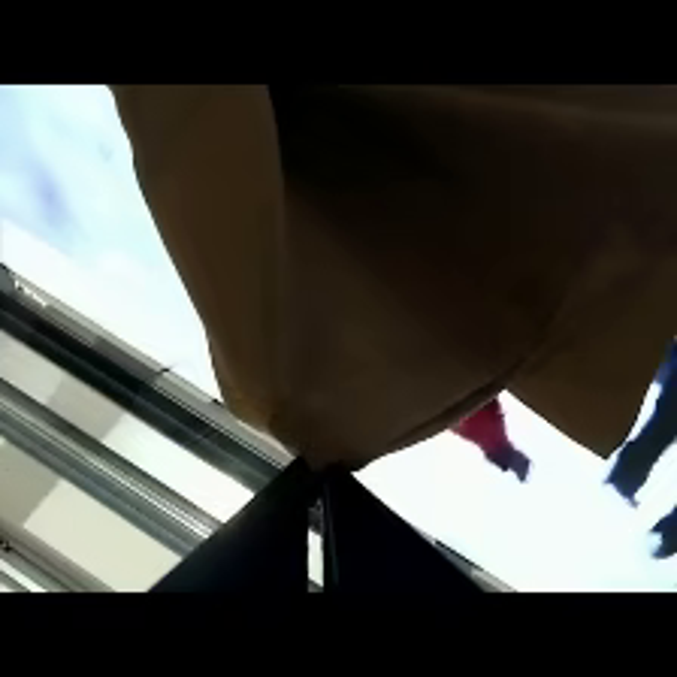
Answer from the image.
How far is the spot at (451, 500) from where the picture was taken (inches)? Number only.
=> 14
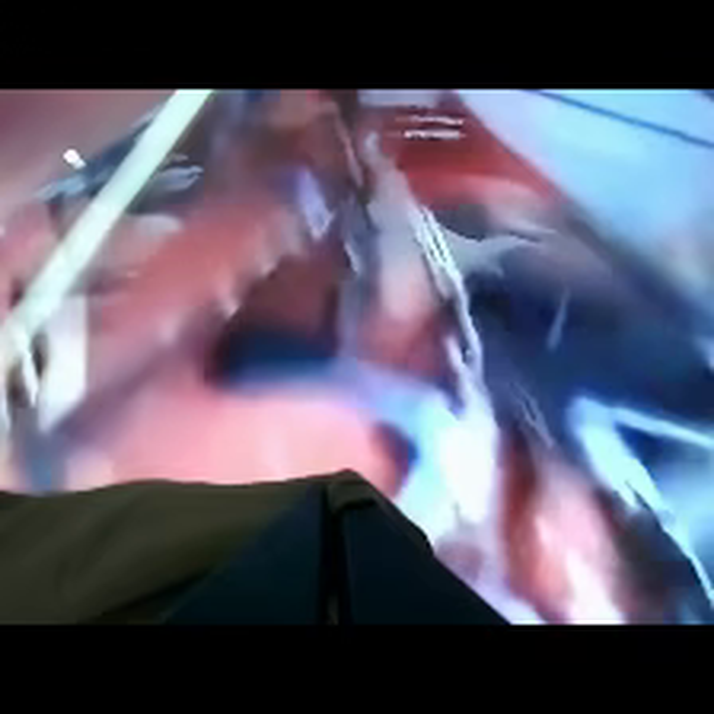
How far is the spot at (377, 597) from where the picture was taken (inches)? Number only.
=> 4
